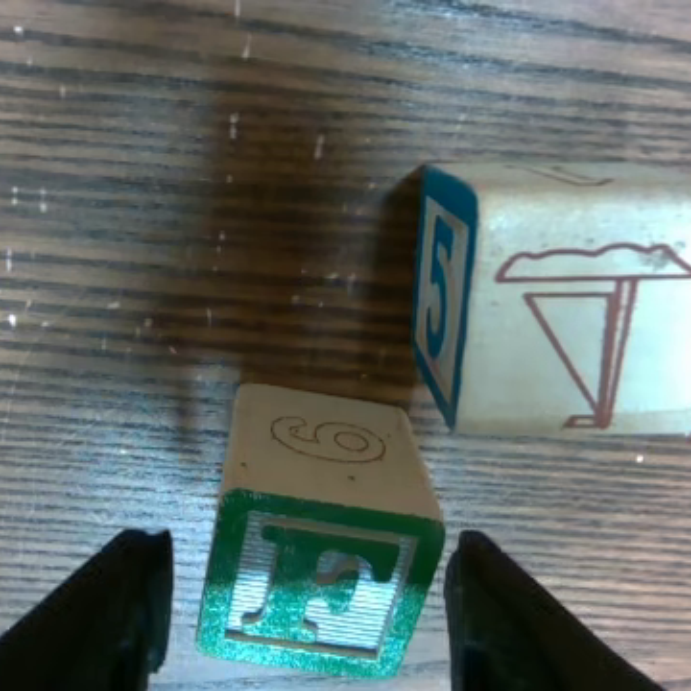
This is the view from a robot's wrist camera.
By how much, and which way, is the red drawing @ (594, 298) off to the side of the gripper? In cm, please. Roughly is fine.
Taken left-right from the claw, the red drawing @ (594, 298) is located 3 cm to the right.

